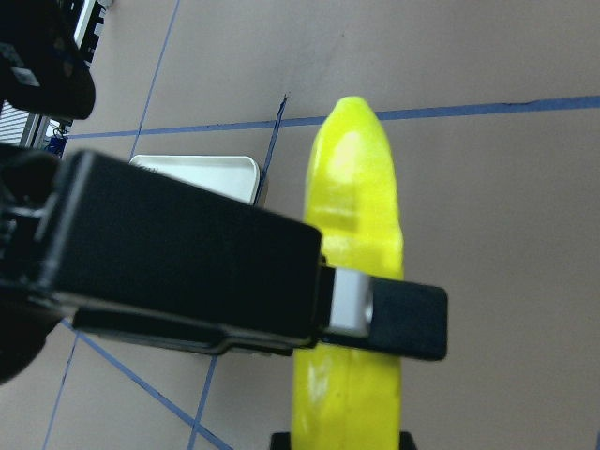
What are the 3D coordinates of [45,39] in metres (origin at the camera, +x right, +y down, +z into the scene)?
(-0.080, -0.057, 0.134)

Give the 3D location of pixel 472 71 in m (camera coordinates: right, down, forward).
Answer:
(0.160, -0.142, 0.404)

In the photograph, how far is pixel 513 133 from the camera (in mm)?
365

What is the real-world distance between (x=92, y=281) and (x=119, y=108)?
0.98 metres

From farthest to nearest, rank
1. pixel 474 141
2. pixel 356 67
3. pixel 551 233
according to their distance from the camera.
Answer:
1. pixel 356 67
2. pixel 474 141
3. pixel 551 233

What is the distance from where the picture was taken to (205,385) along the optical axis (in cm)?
54.2

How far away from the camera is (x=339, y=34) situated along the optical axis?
53.8 cm

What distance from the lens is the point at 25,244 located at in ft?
0.30

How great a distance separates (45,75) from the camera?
144mm

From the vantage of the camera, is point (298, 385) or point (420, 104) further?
point (420, 104)

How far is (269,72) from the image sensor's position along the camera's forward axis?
61.6cm

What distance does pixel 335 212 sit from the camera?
13.2cm

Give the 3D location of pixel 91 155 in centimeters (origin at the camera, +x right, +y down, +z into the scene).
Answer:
(-3.8, -1.2, 7.8)

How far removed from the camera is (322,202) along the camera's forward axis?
0.13m

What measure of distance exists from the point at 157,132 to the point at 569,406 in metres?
0.73

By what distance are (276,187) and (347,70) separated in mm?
164

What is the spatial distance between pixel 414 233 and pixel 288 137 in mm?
228

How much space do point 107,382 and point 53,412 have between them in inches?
7.77

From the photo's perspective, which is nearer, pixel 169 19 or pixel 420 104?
pixel 420 104

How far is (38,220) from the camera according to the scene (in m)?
0.09

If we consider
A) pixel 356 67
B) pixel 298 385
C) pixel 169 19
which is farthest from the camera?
pixel 169 19

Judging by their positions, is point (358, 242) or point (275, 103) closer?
point (358, 242)

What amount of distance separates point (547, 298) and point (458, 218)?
0.10m
